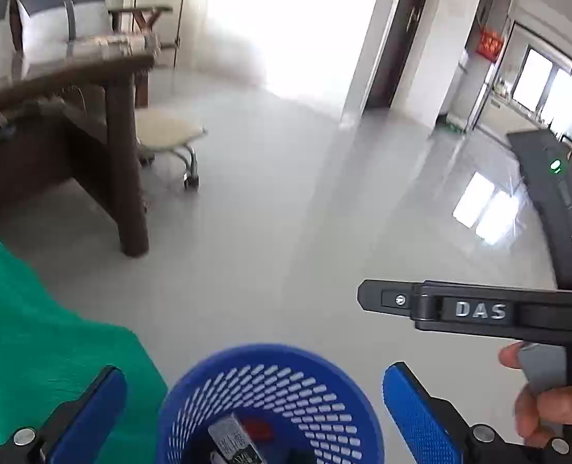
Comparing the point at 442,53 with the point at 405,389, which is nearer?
the point at 405,389

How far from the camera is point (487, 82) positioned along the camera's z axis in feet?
10.220

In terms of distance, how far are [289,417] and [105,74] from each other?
2.080 ft

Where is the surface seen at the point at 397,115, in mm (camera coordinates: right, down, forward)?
(1105, -1173, 2876)

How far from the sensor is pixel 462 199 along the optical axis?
1675 millimetres

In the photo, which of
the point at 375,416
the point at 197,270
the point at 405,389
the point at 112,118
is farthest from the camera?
the point at 197,270

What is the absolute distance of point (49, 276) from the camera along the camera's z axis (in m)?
0.600

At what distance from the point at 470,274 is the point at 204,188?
1.020 meters

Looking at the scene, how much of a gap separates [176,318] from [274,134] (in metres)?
1.151

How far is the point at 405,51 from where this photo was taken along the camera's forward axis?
2650mm

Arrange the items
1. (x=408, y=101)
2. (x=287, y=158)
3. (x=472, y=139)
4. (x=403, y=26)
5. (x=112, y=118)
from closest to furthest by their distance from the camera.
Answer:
1. (x=112, y=118)
2. (x=287, y=158)
3. (x=403, y=26)
4. (x=408, y=101)
5. (x=472, y=139)

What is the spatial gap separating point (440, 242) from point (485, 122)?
4083mm

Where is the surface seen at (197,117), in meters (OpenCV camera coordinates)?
(-0.441, -0.611, 1.544)

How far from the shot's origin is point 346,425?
13.50 inches

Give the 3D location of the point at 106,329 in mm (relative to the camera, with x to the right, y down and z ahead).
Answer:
(-110, 57, 167)

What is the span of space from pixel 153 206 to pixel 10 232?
0.454 metres

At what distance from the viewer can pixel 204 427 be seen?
401 mm

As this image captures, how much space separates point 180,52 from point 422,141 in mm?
2211

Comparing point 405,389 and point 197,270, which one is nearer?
point 405,389

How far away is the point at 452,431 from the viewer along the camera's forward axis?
0.063 m

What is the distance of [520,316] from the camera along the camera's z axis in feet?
0.307

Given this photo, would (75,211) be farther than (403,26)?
No

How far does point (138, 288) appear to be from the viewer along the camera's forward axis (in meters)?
0.653
